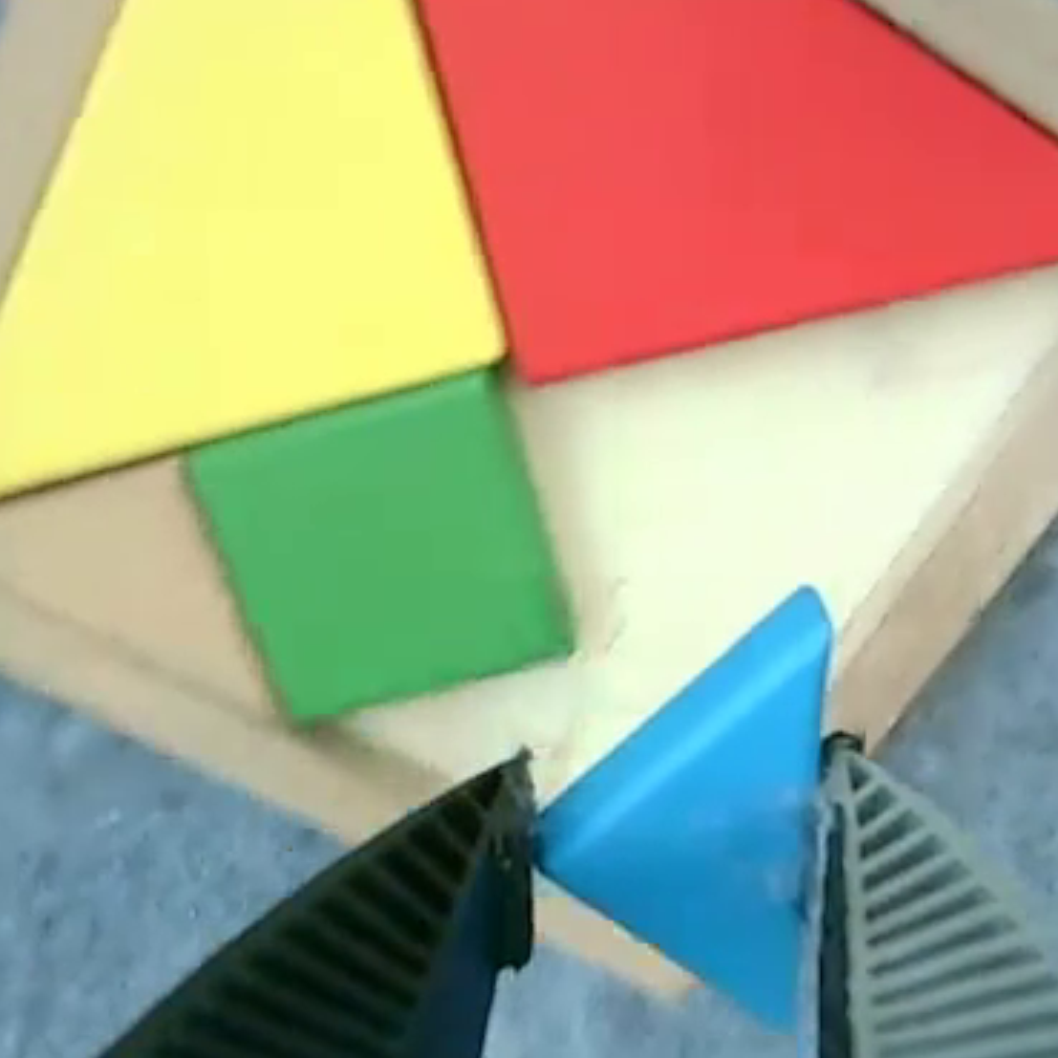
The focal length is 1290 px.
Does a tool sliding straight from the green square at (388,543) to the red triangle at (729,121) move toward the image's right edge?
yes
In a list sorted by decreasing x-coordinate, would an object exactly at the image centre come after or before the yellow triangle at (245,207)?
before
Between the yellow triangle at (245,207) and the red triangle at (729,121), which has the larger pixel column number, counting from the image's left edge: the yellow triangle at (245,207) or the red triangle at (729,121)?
the red triangle
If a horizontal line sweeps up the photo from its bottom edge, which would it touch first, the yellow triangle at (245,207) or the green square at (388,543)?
the green square
